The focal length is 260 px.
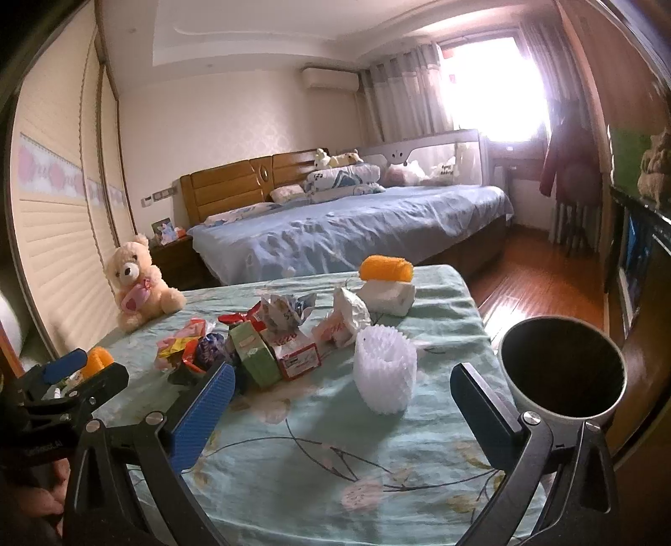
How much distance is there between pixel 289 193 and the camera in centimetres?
251.0

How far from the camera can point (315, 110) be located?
2.663 m

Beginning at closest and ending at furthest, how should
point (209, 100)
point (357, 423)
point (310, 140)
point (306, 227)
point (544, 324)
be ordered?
point (357, 423), point (544, 324), point (306, 227), point (209, 100), point (310, 140)

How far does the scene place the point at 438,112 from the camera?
7.177ft

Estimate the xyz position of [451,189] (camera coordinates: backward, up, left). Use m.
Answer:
(-1.421, 0.616, -0.691)

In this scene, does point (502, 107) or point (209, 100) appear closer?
point (502, 107)

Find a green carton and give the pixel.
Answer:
(252,357)

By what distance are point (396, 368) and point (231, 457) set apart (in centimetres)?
17.2

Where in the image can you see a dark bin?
(562, 374)

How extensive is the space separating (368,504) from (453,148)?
7.675 ft

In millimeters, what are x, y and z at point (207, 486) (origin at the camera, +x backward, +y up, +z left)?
(-154, -173, 116)

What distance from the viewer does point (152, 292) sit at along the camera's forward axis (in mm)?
492

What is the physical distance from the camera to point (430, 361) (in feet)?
0.870

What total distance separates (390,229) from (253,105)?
2.553m

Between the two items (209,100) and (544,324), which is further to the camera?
(209,100)

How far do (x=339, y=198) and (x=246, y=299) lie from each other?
1.556 metres

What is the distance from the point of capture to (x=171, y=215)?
80.36 inches

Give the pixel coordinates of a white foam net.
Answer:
(386, 374)

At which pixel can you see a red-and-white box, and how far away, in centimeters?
[294, 355], 27.5 centimeters

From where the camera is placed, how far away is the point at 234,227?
143.7cm

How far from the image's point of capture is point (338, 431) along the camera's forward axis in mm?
207
